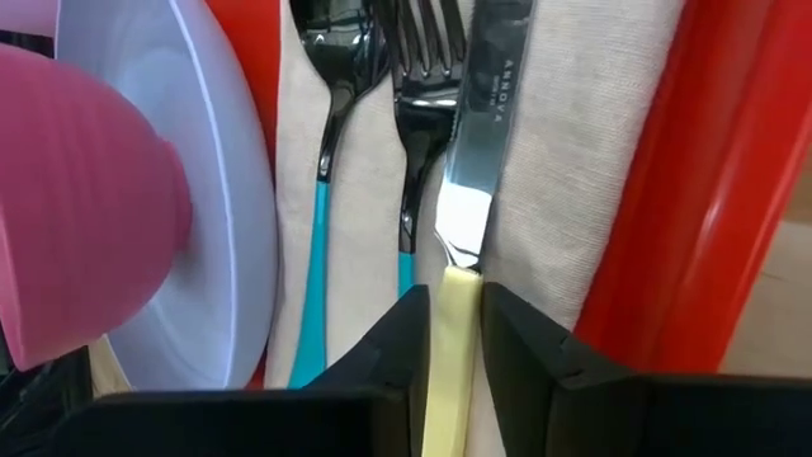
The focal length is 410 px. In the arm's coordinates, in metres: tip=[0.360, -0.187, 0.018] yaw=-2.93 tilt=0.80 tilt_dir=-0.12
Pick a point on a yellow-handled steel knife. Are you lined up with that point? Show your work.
Yellow-handled steel knife: at (467, 191)
Where the gripper would land if lowered vertically: (456, 298)
Gap right in the image ≈ 0.000 m
Gap up in the image ≈ 0.028 m
Image right, in the arm's axes = (cos(yaw), sin(yaw)) = (cos(-2.93), sin(-2.93)) = (-0.978, -0.210)
Image up, in the arm's axes = (-sin(yaw), cos(yaw)) = (0.210, -0.978)
Move = gap right · image right + gap up · image up = 0.000 · (-0.978, -0.210) + 0.028 · (0.210, -0.978) = (0.006, -0.027) m
New position = tip + move = (0.360, -0.187) + (0.006, -0.027) = (0.366, -0.214) m
Length of the move = √(0.006² + (-0.027)²) = 0.028 m
Lined up (within 0.02 m)? 0.028 ≥ 0.02, so no
